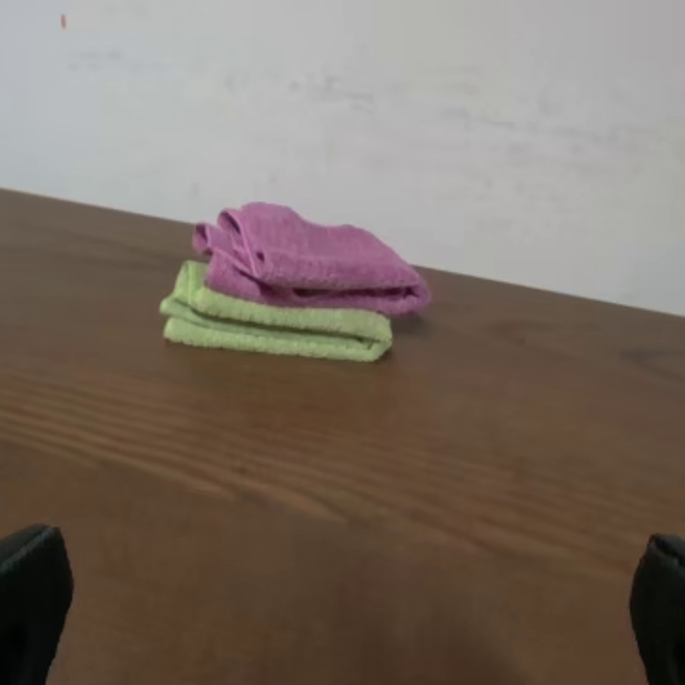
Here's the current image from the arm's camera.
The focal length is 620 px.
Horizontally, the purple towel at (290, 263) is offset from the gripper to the left.
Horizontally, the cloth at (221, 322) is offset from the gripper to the left.
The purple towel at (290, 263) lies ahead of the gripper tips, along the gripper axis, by 33.0 centimetres.
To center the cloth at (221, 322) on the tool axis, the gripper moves 8.9 centimetres left and 10.7 centimetres down.
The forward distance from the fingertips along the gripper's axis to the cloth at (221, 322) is 32.8 centimetres.
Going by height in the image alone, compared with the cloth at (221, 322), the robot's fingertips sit lower.
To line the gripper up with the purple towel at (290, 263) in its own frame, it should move 3.9 centimetres left and 6.4 centimetres down.
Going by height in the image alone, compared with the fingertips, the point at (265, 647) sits lower.
